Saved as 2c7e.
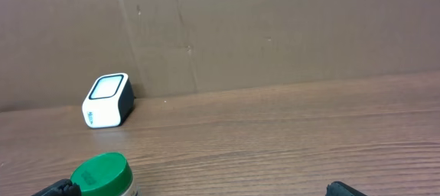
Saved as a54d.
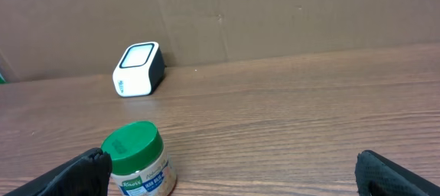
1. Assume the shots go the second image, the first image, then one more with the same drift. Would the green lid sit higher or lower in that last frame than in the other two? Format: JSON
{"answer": "lower"}
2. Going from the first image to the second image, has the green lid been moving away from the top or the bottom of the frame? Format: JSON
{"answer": "the bottom"}
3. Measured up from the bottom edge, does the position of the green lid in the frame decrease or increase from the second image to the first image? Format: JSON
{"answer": "decrease"}
